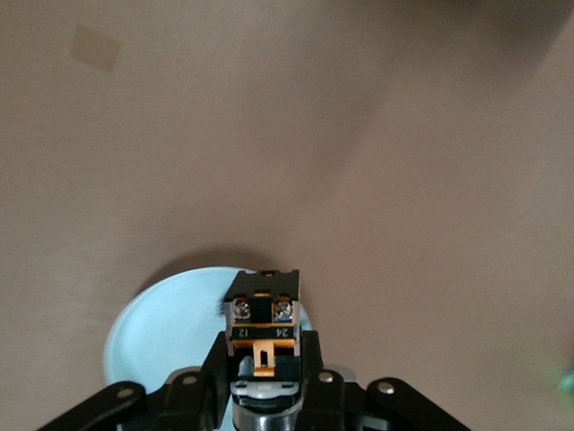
**Say the depth of the orange switch at (x=263, y=317).**
0.140 metres

**What's the depth to the light-blue plate at (x=157, y=329)?**
0.320 metres

**What's the distance to the surface at (x=488, y=94) from the camera position?**
0.334 metres

**Where along the depth axis is the surface at (x=32, y=239), counting from the camera?**
0.281 metres

